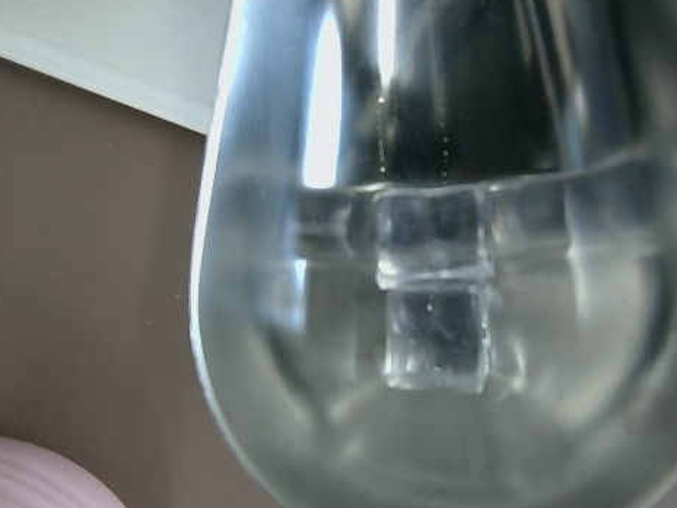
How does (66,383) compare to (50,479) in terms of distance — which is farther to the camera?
(66,383)

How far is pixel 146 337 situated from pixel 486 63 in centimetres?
25.6

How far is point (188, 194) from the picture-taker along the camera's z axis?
31.2 cm

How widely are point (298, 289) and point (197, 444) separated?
254 millimetres

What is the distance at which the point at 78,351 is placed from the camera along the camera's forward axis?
1.127 feet

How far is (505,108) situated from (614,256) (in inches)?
1.46

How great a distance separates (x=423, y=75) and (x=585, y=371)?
6.3cm

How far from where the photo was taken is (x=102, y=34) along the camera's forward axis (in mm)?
293

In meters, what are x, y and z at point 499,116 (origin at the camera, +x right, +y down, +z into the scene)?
(0.030, -0.025, 0.123)

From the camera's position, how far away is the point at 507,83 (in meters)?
0.12

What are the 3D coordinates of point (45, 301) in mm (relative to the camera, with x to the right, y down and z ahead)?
(-141, 23, 338)

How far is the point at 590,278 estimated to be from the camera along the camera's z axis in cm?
12.8

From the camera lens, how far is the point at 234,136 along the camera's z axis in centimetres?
11.8

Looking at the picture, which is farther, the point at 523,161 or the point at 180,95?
the point at 180,95

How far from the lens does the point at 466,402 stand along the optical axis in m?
0.11

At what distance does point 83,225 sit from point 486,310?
253mm

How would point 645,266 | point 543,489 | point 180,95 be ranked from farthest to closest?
1. point 180,95
2. point 645,266
3. point 543,489

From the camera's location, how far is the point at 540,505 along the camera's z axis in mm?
107

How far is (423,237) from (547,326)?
0.098 feet

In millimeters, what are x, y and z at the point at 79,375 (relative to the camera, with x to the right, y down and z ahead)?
(-130, 61, 348)

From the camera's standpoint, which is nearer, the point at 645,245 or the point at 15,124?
the point at 645,245

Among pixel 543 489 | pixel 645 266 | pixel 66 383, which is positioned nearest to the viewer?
pixel 543 489

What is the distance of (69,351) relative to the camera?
13.55 inches
